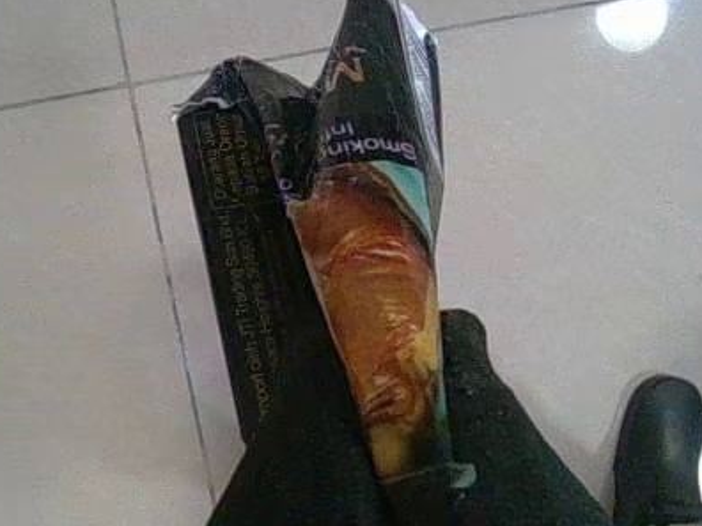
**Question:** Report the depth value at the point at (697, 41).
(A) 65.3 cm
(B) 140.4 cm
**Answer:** A

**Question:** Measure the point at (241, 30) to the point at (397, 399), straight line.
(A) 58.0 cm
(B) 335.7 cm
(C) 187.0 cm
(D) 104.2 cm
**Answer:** A

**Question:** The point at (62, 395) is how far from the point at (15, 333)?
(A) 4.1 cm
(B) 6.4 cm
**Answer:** B

